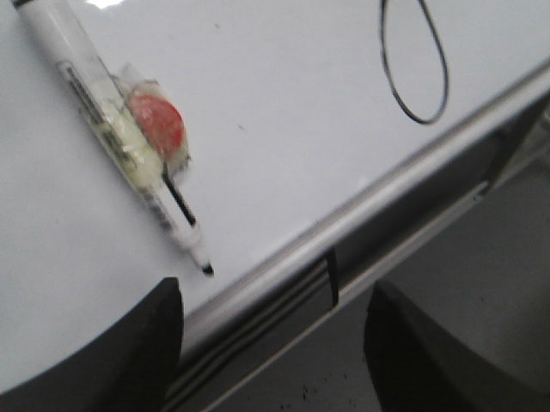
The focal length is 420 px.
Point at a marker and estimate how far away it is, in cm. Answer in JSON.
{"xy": [60, 34], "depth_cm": 13.9}
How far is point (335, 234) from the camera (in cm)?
24.3
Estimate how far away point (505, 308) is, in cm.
96.7
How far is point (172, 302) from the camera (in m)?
0.097
